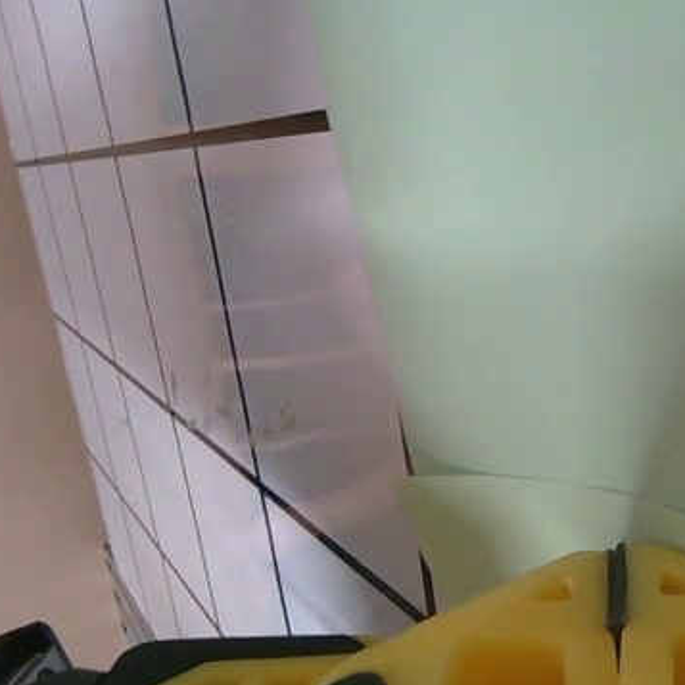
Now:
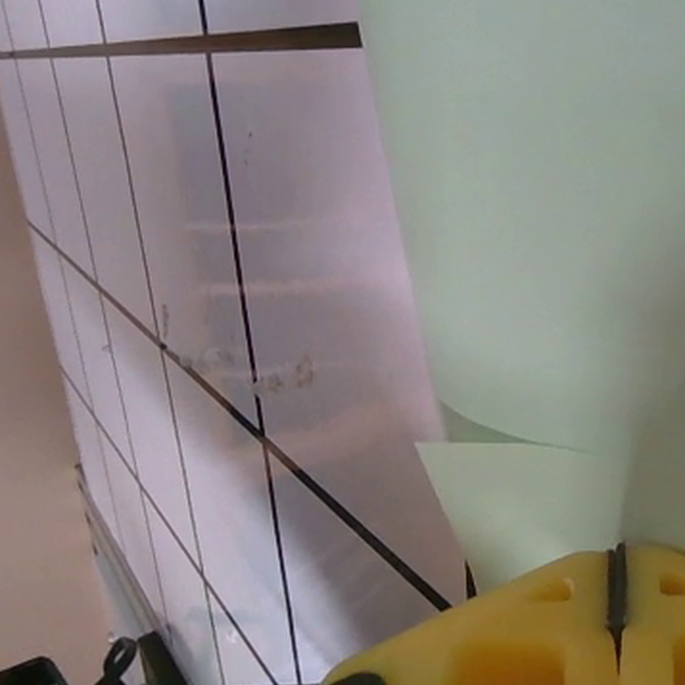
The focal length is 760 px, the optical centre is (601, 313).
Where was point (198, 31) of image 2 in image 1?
[186, 129]
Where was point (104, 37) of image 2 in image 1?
[112, 140]
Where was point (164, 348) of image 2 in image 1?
[174, 414]
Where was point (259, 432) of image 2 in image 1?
[256, 479]
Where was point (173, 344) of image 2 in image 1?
[181, 409]
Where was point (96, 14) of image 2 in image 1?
[105, 121]
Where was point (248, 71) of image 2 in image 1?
[226, 160]
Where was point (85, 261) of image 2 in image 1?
[104, 344]
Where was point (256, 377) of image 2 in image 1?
[250, 429]
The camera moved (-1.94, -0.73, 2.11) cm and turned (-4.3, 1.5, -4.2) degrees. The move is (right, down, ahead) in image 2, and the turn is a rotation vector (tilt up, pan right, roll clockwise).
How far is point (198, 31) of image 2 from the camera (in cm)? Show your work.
Match in image 1: (186, 129)
Lens distortion: small
Corrected for the turn = (186, 129) rotated by (4.3, -1.5, 4.2) degrees = (167, 32)
Disparity in x = 167 − 198 = -31 px
Pixels from centre = 167 − 601 = -434 px
Depth = (focal length × move right − pixels from centre × move ahead) ÷ disparity = (760 × (-1.94) − (-434) × 2.11) ÷ (-31) = (-1474.4 − (-915.74)) ÷ (-31) = -558.66 ÷ (-31) = 18.0 cm
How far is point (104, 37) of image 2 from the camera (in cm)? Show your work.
Match in image 1: (112, 140)
Lens distortion: too large to triangulate
Estimated depth ≈ 24.0 cm
